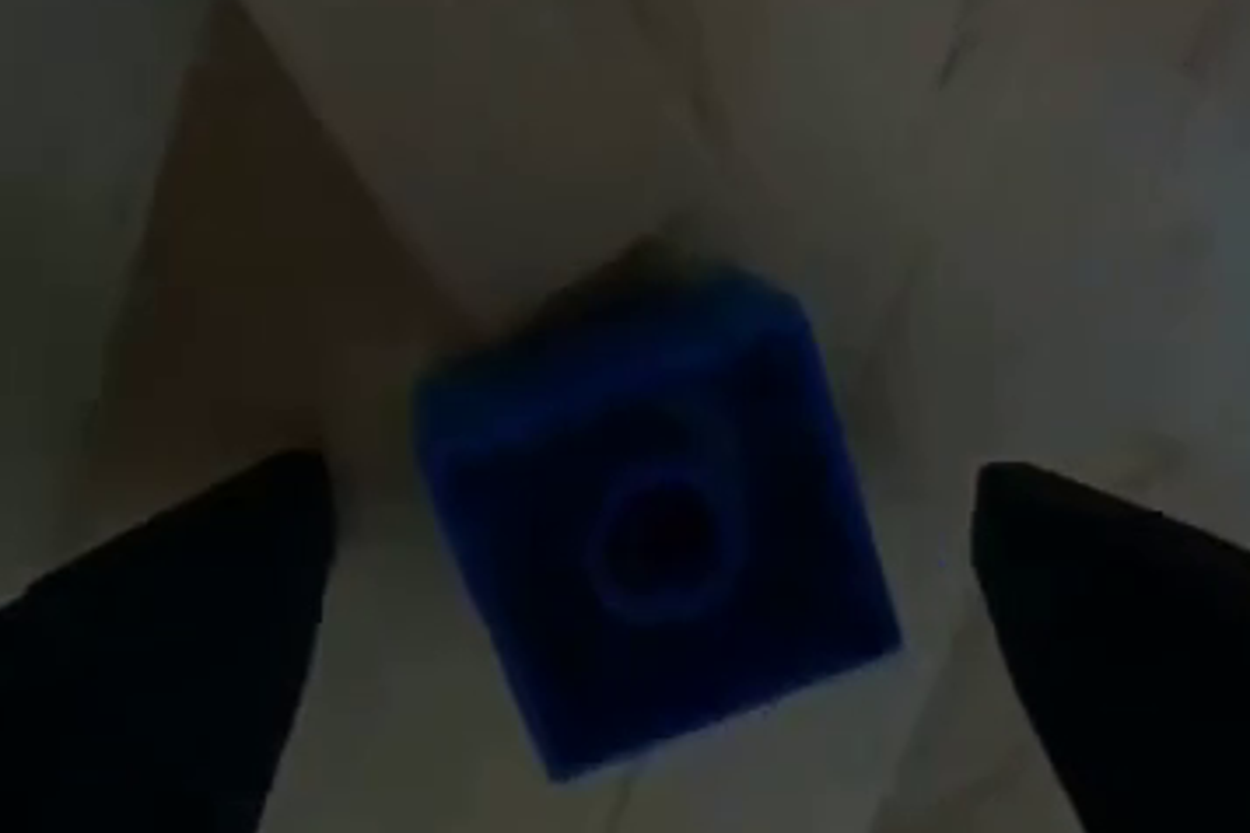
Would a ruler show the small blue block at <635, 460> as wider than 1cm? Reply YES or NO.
YES
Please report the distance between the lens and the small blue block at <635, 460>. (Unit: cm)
9.6
